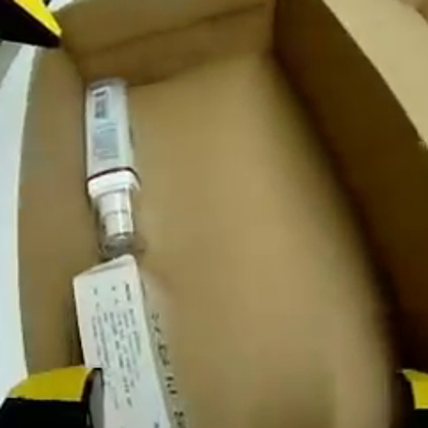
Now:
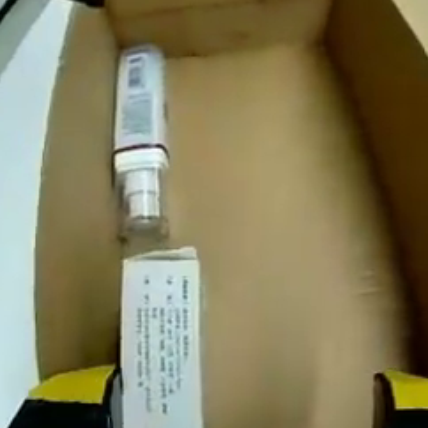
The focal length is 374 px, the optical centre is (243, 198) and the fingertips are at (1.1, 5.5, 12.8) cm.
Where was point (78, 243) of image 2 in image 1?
[60, 265]
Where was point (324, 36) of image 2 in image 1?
[273, 45]
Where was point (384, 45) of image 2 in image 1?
[326, 45]
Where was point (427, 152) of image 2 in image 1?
[375, 139]
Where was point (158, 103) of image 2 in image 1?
[123, 130]
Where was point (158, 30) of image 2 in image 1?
[118, 63]
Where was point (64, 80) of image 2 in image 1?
[33, 118]
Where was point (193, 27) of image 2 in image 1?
[150, 54]
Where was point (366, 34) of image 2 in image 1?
[309, 38]
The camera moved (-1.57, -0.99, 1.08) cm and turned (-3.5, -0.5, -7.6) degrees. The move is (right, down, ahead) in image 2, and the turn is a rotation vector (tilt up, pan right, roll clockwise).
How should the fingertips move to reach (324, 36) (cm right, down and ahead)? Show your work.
Same point in image 1: (273, 45)
Lens distortion: too large to triangulate
Depth ≈ 24.8 cm
Right of the camera ≈ 5.9 cm
Down from the camera ≈ -11.7 cm
From the fingertips = (right, down, depth) - fingertips = (5.9, -11.7, 24.8) - (1.1, 5.5, 12.8) = (4.8, -17.2, 12.0) cm
Is that point where the fingertips would close? no
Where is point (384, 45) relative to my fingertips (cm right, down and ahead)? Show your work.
Same point in image 1: (326, 45)
Lens distortion: too large to triangulate
Depth ≈ 17.1 cm
Right of the camera ≈ 7.3 cm
Down from the camera ≈ -7.9 cm
From the fingertips = (right, down, depth) - fingertips = (7.3, -7.9, 17.1) - (1.1, 5.5, 12.8) = (6.2, -13.4, 4.3) cm
Is that point where the fingertips would close? no
